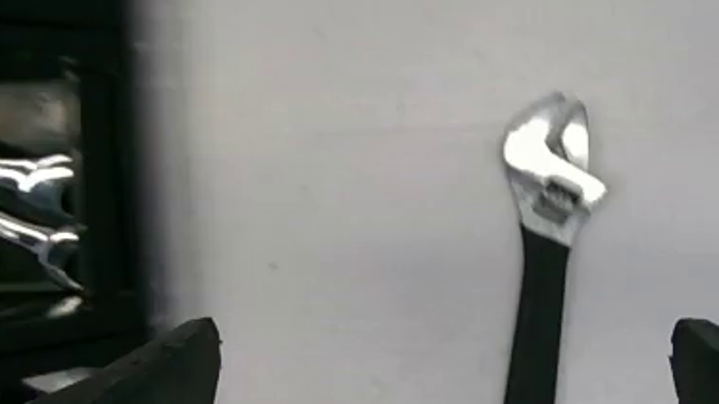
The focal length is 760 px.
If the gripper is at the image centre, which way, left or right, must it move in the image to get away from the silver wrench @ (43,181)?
right

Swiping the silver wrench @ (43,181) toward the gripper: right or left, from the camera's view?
right

